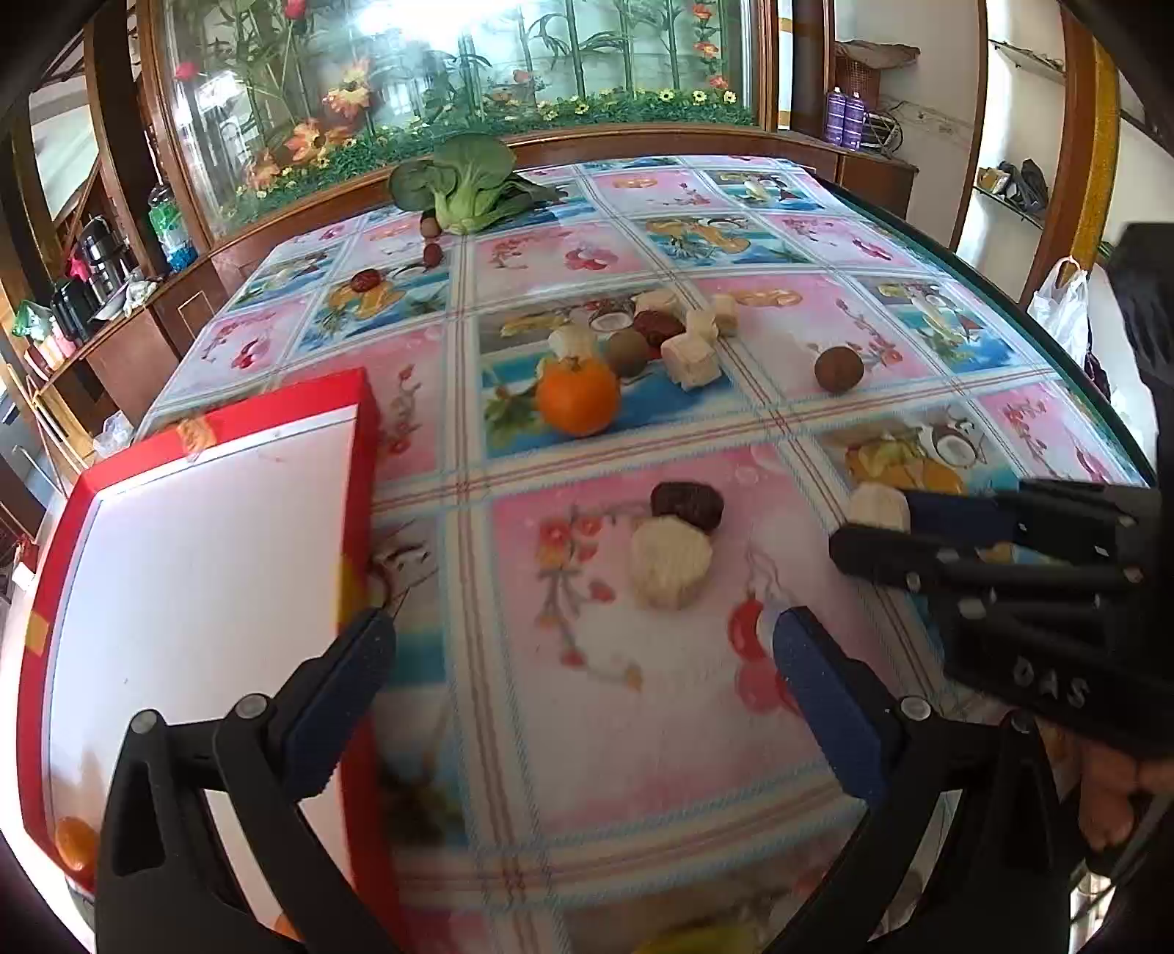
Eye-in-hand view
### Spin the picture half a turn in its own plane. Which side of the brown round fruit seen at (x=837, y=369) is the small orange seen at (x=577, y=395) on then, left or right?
right

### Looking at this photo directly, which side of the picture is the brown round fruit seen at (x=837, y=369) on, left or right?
right

